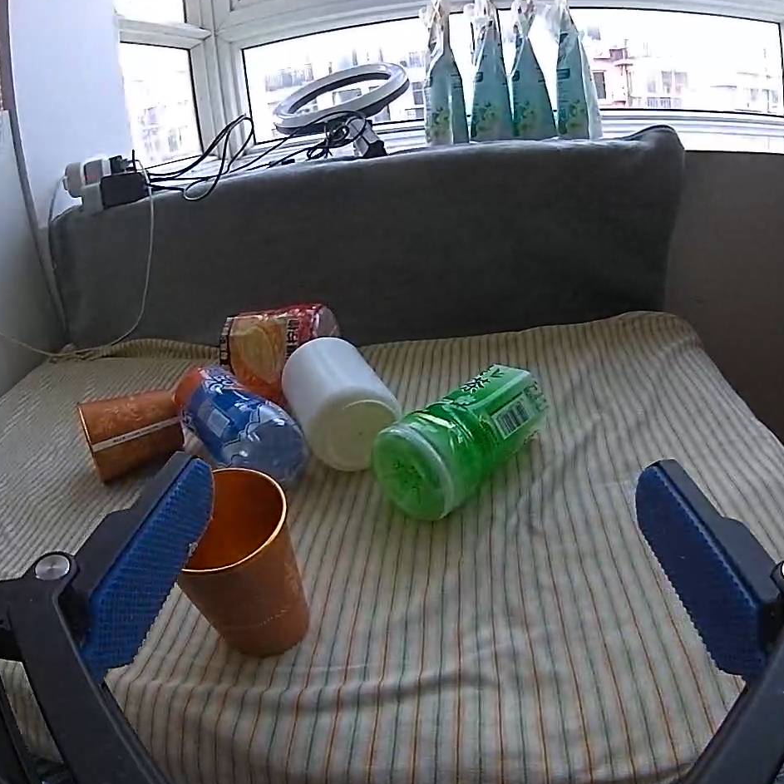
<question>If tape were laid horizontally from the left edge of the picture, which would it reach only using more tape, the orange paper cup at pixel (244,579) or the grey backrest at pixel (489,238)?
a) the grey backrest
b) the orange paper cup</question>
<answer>a) the grey backrest</answer>
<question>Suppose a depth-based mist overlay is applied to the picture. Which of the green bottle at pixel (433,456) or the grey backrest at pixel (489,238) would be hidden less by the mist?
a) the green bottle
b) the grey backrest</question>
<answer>a) the green bottle</answer>
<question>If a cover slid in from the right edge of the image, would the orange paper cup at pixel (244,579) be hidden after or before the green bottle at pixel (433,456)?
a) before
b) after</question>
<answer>b) after</answer>
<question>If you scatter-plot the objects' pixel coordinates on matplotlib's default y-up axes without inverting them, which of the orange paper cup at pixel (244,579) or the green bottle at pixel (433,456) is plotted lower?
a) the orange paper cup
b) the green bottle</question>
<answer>b) the green bottle</answer>
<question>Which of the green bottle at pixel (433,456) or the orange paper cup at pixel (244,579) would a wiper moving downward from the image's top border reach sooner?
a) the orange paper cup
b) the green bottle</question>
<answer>b) the green bottle</answer>
